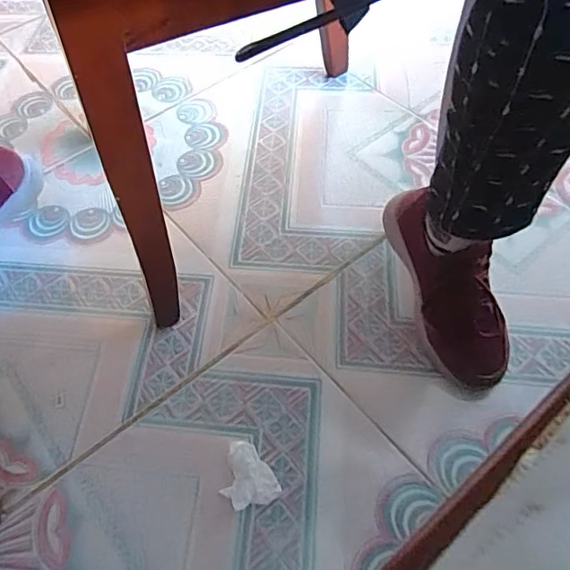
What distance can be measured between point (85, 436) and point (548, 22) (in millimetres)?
518

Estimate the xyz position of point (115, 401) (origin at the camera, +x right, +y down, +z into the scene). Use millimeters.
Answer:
(-185, 126, 551)

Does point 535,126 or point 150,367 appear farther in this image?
point 150,367

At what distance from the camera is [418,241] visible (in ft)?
1.876

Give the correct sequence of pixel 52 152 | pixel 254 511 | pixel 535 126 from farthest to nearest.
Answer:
pixel 52 152
pixel 254 511
pixel 535 126

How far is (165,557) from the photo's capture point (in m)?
0.473

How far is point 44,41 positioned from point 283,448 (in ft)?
2.735

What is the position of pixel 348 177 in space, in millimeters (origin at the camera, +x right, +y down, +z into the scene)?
(84, -149, 736)

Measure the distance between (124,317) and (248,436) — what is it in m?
0.206

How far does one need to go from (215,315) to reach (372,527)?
271 millimetres

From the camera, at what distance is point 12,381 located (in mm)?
556

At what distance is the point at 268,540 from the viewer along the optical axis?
0.480m

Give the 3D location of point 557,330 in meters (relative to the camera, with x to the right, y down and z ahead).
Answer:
(0.297, 0.050, 0.609)

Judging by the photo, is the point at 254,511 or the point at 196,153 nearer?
the point at 254,511

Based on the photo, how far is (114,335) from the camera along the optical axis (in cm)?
59.4

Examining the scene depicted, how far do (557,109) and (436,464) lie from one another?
334 mm

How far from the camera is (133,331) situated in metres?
0.598

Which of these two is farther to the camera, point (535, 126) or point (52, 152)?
point (52, 152)

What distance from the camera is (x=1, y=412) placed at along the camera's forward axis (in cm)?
53.6

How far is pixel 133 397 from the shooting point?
0.554m

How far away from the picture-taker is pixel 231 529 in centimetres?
48.5

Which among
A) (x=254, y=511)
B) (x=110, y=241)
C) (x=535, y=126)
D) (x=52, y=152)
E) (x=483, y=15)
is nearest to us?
(x=483, y=15)

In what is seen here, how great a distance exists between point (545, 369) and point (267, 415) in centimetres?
29.7
